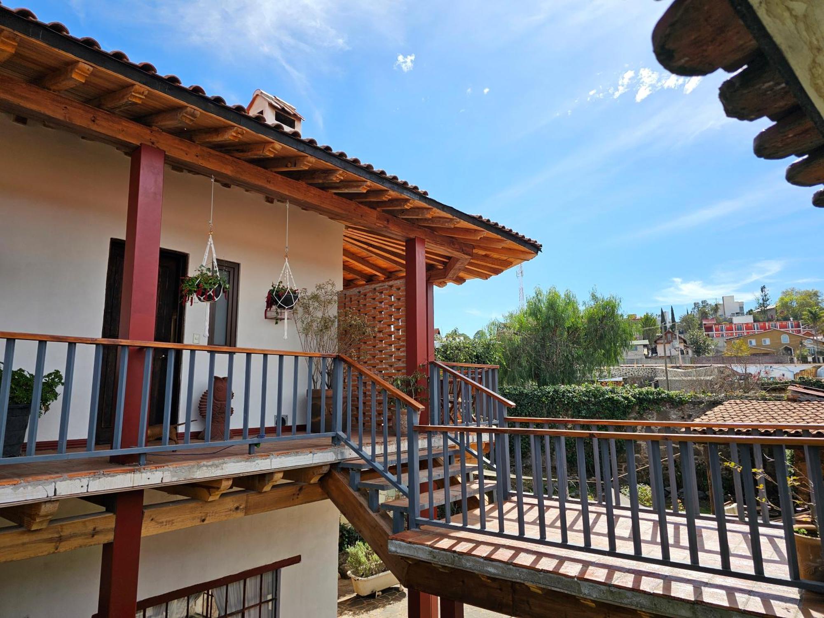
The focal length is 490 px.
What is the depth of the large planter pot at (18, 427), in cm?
337.9
